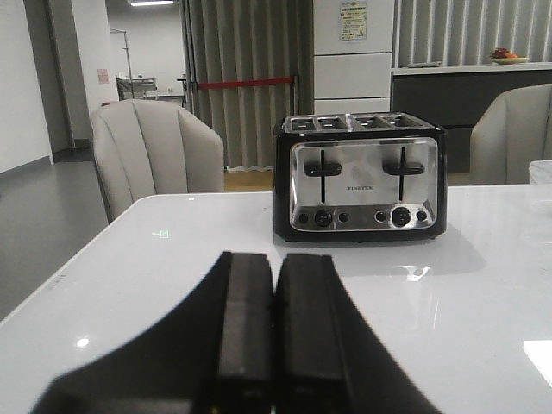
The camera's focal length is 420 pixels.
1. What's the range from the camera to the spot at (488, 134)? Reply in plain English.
Looks like 62.4 in.
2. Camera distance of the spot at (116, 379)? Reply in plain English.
It's about 2.5 in away.
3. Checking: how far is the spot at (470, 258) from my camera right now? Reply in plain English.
Around 23.4 in.
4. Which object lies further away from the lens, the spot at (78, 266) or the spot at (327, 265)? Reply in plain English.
The farther one is the spot at (78, 266).
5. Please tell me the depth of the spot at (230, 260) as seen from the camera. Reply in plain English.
Around 4.4 in.
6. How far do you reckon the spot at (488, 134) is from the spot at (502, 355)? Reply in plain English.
Straight line: 53.8 in.
